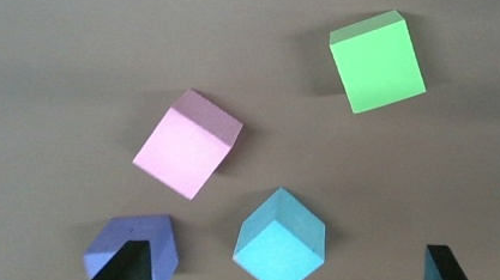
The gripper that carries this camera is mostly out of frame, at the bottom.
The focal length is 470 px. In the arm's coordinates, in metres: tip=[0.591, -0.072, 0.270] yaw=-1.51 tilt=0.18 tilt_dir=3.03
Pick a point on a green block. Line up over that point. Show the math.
Green block: pixel (374, 54)
Going straight down, the gripper lands at: (315, 82)
Offset right in the picture: about 0.048 m
Offset up in the picture: about 0.037 m
Picture right, in the arm's axes = (cos(yaw), sin(yaw)) = (cos(-1.51), sin(-1.51)) = (0.061, -0.998)
Picture up, in the arm's axes = (-sin(yaw), cos(yaw)) = (0.998, 0.061)
Move = offset right * picture right + offset up * picture up = 0.048 * (0.061, -0.998) + 0.037 * (0.998, 0.061) = (0.040, -0.046) m
Target = tip + move = (0.591, -0.072) + (0.040, -0.046) = (0.631, -0.118) m
Length of the move = sqrt(0.040^2 + (-0.046)^2) = 0.061 m
Lined up before moving (within 0.02 m)? 0.061 >= 0.02, so no
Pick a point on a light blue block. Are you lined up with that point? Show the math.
Light blue block: pixel (281, 242)
Going straight down, the gripper lands at: (315, 82)
Offset right in the picture: about -0.031 m
Offset up in the picture: about -0.133 m
Picture right, in the arm's axes = (cos(yaw), sin(yaw)) = (cos(-1.51), sin(-1.51)) = (0.061, -0.998)
Picture up, in the arm's axes = (-sin(yaw), cos(yaw)) = (0.998, 0.061)
Move = offset right * picture right + offset up * picture up = -0.031 * (0.061, -0.998) + (-0.133) * (0.998, 0.061) = (-0.135, 0.023) m
Target = tip + move = (0.591, -0.072) + (-0.135, 0.023) = (0.456, -0.049) m
Length of the move = sqrt((-0.135)^2 + 0.023^2) = 0.137 m
Lined up (within 0.02 m)? 0.137 >= 0.02, so no
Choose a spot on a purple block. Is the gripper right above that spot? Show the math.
Purple block: pixel (148, 227)
Going straight down, the gripper lands at: (315, 82)
Offset right in the picture: about -0.168 m
Offset up in the picture: about -0.143 m
Picture right, in the arm's axes = (cos(yaw), sin(yaw)) = (cos(-1.51), sin(-1.51)) = (0.061, -0.998)
Picture up, in the arm's axes = (-sin(yaw), cos(yaw)) = (0.998, 0.061)
Move = offset right * picture right + offset up * picture up = -0.168 * (0.061, -0.998) + (-0.143) * (0.998, 0.061) = (-0.153, 0.159) m
Target = tip + move = (0.591, -0.072) + (-0.153, 0.159) = (0.438, 0.087) m
Length of the move = sqrt((-0.153)^2 + 0.159^2) = 0.221 m
Lined up (within 0.02 m)? 0.221 >= 0.02, so no
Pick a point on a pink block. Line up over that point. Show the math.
Pink block: pixel (196, 134)
Going straight down, the gripper lands at: (315, 82)
Offset right in the picture: about -0.097 m
Offset up in the picture: about -0.029 m
Picture right, in the arm's axes = (cos(yaw), sin(yaw)) = (cos(-1.51), sin(-1.51)) = (0.061, -0.998)
Picture up, in the arm's axes = (-sin(yaw), cos(yaw)) = (0.998, 0.061)
Move = offset right * picture right + offset up * picture up = -0.097 * (0.061, -0.998) + (-0.029) * (0.998, 0.061) = (-0.035, 0.095) m
Target = tip + move = (0.591, -0.072) + (-0.035, 0.095) = (0.556, 0.023) m
Length of the move = sqrt((-0.035)^2 + 0.095^2) = 0.101 m
Lined up before moving (within 0.02 m)? 0.101 >= 0.02, so no
